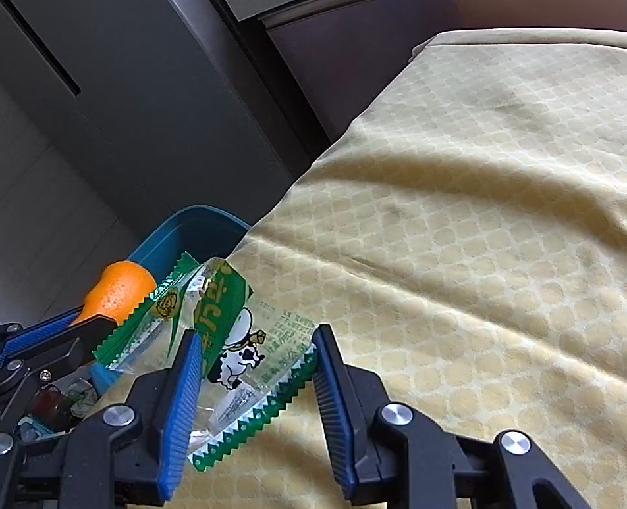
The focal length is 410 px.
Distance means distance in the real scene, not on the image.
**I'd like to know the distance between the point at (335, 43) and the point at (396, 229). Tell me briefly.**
About 486 mm apart.

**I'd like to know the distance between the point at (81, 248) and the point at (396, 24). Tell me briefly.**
About 1302 mm apart.

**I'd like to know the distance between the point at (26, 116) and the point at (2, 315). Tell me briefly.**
About 711 mm apart.

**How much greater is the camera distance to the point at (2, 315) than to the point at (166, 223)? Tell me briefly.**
Estimated 652 mm.

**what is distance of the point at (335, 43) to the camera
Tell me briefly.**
The camera is 572 mm from the point at (335, 43).

